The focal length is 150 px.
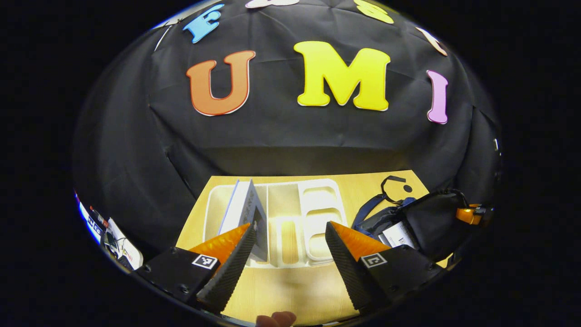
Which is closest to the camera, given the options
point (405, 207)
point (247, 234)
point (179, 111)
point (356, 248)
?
point (356, 248)

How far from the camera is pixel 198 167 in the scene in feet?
2.031

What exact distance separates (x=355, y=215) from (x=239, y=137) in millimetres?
526

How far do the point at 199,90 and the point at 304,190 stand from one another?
54.4cm

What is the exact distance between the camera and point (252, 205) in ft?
0.894

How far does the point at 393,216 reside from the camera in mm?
335

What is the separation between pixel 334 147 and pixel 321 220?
33.1 centimetres

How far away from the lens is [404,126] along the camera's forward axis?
1.377 feet

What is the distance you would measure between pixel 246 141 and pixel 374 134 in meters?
0.496

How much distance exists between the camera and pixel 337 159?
0.552m

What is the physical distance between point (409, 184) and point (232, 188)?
719 mm

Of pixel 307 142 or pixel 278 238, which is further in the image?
pixel 307 142

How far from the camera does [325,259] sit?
21.4 cm

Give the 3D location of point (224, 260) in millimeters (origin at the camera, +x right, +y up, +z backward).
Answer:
(-45, -73, -70)

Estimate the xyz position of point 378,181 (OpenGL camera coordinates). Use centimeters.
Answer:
(38.8, -8.1, -54.4)

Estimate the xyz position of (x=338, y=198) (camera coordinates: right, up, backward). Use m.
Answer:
(0.107, -0.083, -0.297)

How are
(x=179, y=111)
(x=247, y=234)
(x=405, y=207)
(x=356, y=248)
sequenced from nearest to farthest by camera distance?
(x=356, y=248) < (x=247, y=234) < (x=405, y=207) < (x=179, y=111)

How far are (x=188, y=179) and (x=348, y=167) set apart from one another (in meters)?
0.825

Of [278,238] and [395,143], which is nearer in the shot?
[278,238]

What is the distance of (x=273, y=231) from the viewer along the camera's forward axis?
1.309 feet

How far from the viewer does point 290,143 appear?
0.522 meters

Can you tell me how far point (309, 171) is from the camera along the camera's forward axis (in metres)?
0.609

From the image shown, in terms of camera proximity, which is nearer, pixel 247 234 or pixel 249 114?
pixel 247 234
